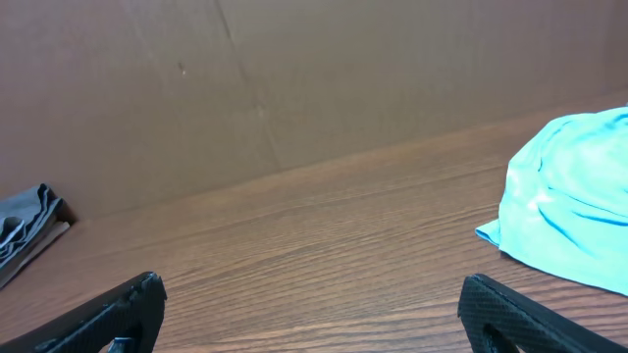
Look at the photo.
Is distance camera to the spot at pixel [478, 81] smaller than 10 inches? no
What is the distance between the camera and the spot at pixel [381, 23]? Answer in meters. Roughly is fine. 0.51 meters
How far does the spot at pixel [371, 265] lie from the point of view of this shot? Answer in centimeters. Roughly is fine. 35 centimeters
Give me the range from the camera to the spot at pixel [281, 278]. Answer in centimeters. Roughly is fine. 37 centimeters
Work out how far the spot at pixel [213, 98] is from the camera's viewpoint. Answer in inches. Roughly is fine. 23 inches
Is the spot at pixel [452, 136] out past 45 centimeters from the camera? yes
